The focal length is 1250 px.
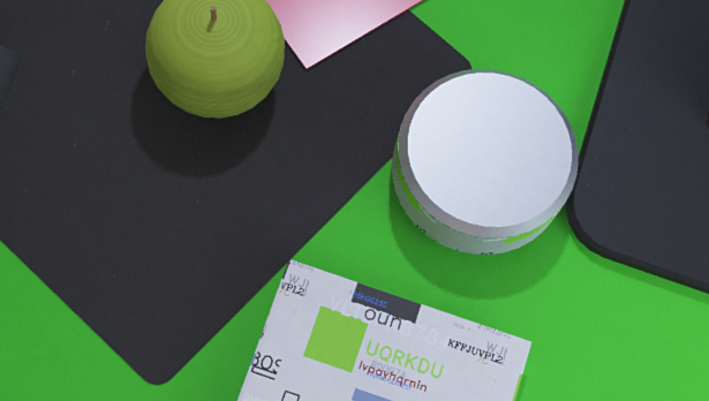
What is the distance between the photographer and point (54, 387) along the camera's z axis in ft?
1.856

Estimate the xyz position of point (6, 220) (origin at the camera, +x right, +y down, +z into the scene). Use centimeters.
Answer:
(-16.4, 1.0, 58.9)

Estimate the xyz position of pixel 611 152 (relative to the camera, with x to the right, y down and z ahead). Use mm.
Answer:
(126, -23, 615)

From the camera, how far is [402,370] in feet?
1.847

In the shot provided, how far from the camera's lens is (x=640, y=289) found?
0.603 m

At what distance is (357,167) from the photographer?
0.612m

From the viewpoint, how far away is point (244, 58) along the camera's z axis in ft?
1.858

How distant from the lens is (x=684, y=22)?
642 mm

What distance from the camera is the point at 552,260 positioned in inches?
23.80

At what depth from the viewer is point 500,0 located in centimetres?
64.9

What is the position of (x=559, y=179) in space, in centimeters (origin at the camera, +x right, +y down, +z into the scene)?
(9.5, -1.0, 58.0)

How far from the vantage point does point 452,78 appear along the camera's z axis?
593mm
